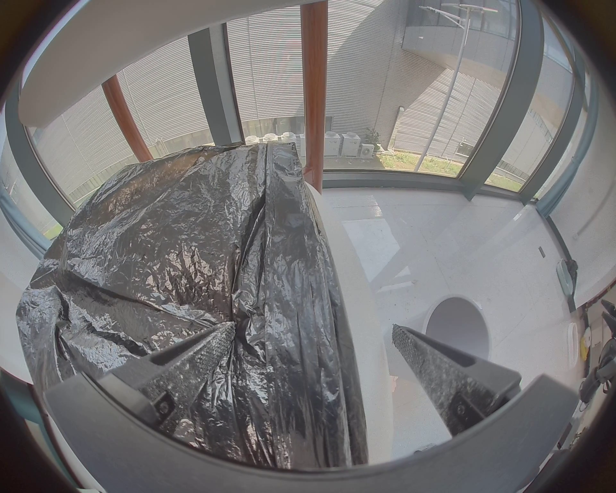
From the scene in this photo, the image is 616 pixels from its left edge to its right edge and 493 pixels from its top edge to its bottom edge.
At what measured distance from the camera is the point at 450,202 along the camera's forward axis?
818 millimetres

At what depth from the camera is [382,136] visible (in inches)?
25.89

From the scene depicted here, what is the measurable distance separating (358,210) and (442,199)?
2.002ft

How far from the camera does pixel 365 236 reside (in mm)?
655

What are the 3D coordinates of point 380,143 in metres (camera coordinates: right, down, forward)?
(0.355, -0.500, 0.689)

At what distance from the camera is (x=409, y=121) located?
58.8 cm

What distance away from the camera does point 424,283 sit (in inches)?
21.71

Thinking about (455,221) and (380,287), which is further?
(455,221)

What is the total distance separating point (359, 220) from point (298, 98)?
550 millimetres

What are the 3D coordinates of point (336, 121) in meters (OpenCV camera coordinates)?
(0.122, -0.522, 0.588)

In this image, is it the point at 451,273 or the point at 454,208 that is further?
the point at 454,208

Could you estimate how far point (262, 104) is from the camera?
48.9cm

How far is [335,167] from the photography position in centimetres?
78.2

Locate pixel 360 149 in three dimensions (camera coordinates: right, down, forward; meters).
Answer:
(0.257, -0.466, 0.714)

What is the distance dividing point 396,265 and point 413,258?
9.5 centimetres

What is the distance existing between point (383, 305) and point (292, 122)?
0.764 metres

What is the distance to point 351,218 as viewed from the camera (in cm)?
69.9

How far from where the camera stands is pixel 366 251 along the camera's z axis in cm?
61.7

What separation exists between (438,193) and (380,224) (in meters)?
0.581

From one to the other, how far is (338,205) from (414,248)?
0.383 m
